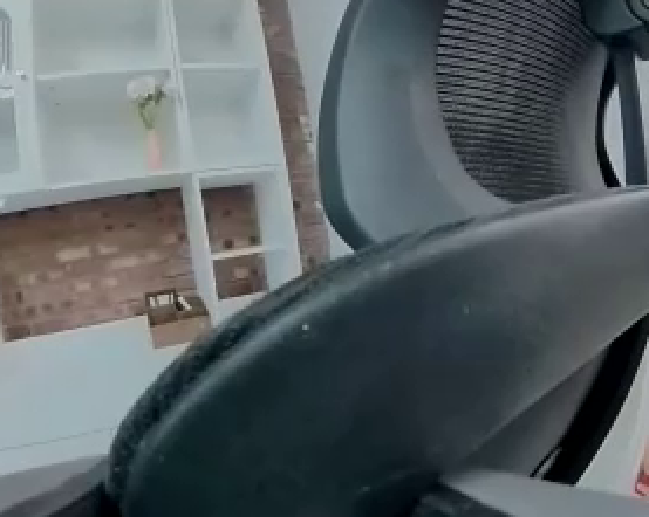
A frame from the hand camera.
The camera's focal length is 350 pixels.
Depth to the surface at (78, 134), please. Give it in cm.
94.3cm

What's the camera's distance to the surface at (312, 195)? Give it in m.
1.508m

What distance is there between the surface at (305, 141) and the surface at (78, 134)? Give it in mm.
899mm

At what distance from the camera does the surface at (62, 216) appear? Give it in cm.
99.7cm

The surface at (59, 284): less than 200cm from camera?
yes

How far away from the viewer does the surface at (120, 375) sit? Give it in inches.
29.0in

